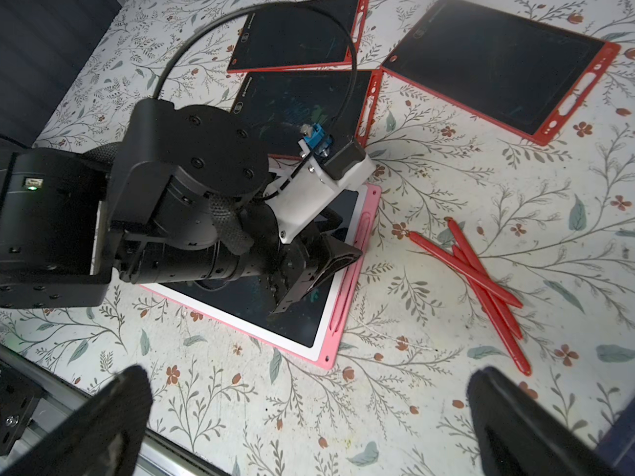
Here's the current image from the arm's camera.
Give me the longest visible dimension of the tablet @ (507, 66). 8.7 in
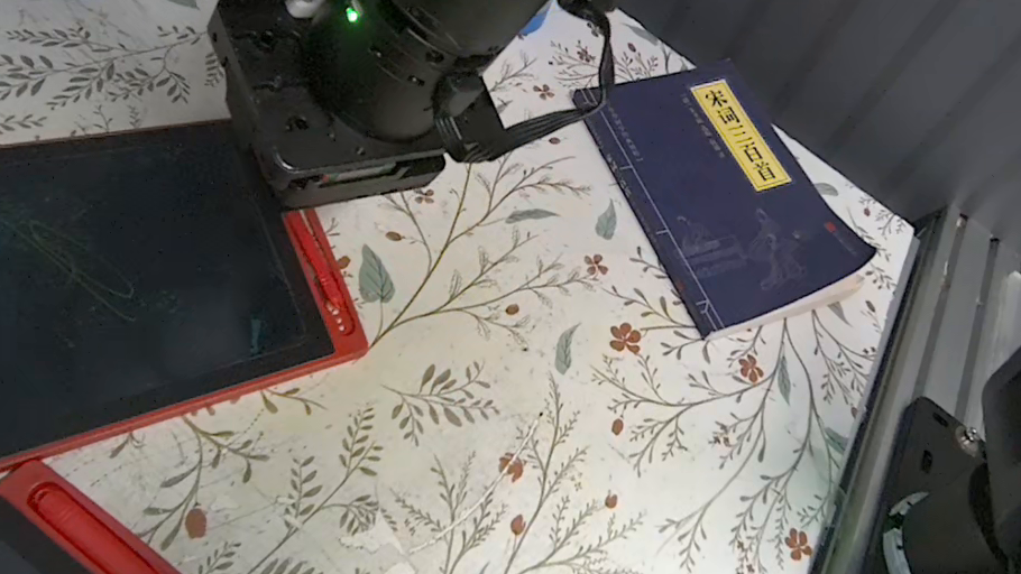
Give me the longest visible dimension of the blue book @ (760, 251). 7.3 in
